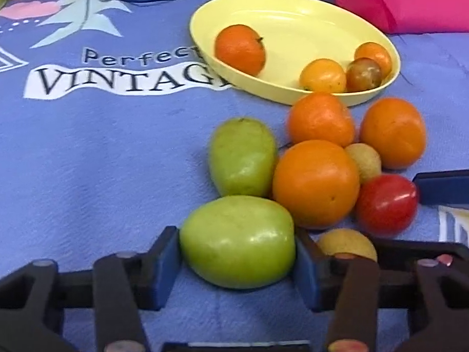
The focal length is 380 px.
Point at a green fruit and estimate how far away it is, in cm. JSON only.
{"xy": [237, 241], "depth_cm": 13.8}
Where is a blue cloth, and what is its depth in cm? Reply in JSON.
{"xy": [16, 167], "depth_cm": 19.2}
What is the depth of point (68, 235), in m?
0.162
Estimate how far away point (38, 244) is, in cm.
15.5
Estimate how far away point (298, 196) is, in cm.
16.7
